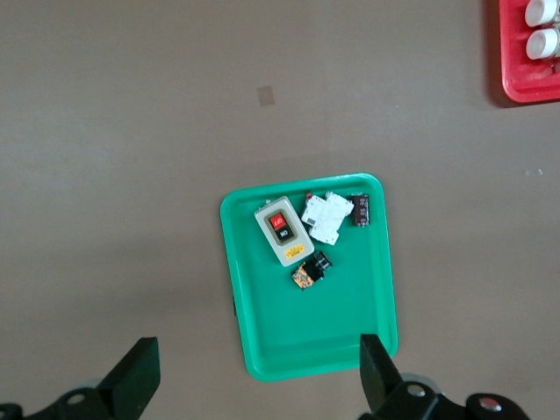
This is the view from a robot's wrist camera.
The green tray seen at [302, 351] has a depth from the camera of 60 centimeters.
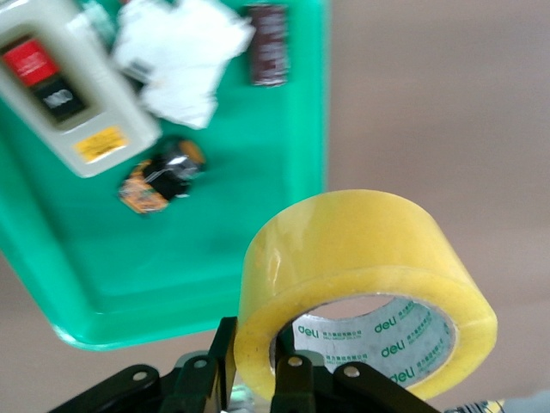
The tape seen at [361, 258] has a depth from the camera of 12 centimeters.
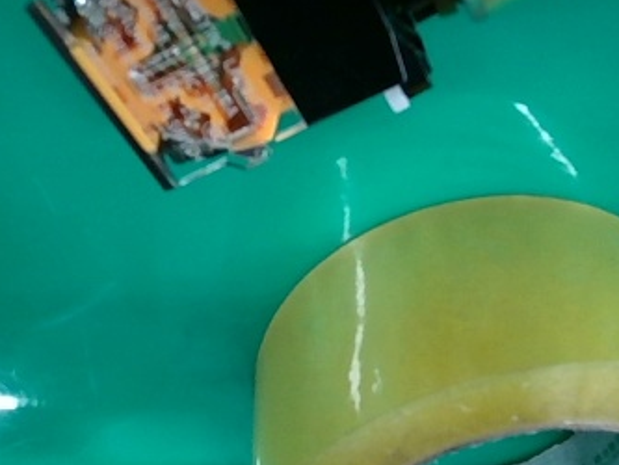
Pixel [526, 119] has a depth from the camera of 14 centimeters.
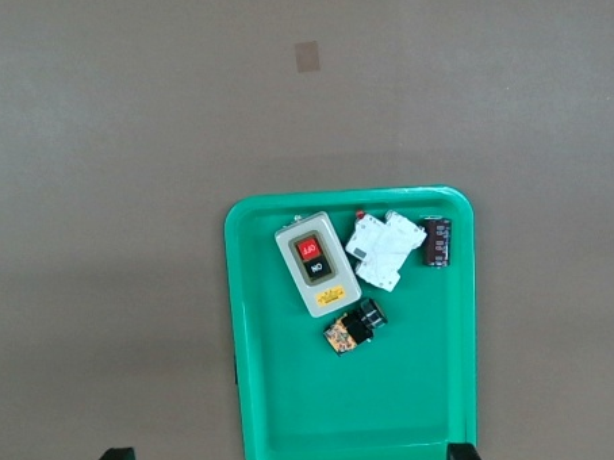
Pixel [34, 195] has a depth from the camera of 58 centimeters.
